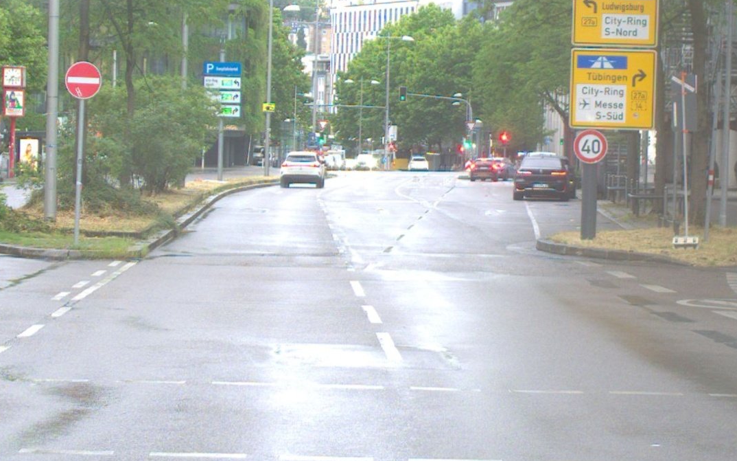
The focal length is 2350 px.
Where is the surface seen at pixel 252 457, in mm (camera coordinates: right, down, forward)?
(-636, 1228, 12826)

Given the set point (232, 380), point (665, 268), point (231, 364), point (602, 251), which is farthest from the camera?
point (602, 251)

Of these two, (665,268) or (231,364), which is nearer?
(231,364)

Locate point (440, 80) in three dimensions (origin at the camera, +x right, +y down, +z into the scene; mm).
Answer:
(1293, -2670, 42063)

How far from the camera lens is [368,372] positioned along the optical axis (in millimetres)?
17847

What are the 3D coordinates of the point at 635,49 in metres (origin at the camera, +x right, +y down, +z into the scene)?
(4.74, -3.18, 41.78)

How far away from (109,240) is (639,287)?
39.2 ft

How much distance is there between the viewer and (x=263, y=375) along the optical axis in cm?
1736

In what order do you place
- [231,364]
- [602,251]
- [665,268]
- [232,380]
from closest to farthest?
[232,380] → [231,364] → [665,268] → [602,251]

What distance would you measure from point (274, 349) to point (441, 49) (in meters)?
22.7

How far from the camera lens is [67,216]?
4232 centimetres

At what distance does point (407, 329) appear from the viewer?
74.5 ft

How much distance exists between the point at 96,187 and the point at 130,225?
16.7 ft

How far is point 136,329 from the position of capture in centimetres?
2206

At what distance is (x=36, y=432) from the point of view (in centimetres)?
1349

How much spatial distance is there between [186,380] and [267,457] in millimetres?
4027

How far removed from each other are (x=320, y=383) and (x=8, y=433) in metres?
3.86

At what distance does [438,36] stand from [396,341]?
2147 cm

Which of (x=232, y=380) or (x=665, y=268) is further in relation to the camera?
(x=665, y=268)

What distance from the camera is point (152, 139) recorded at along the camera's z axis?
55.0 metres

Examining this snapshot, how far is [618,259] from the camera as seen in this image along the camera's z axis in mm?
38174

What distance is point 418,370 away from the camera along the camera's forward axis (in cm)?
1839
